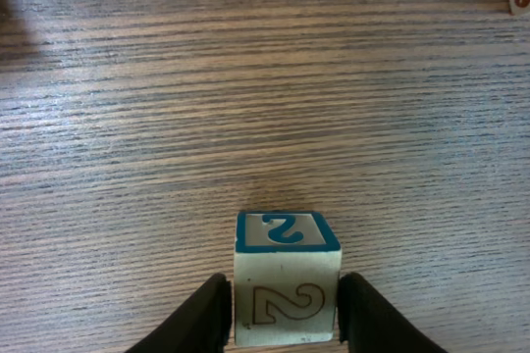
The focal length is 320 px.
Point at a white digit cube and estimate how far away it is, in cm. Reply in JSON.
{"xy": [287, 254], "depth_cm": 8.5}
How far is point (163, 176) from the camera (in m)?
0.106
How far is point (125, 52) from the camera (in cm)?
9.5
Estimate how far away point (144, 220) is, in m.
0.109
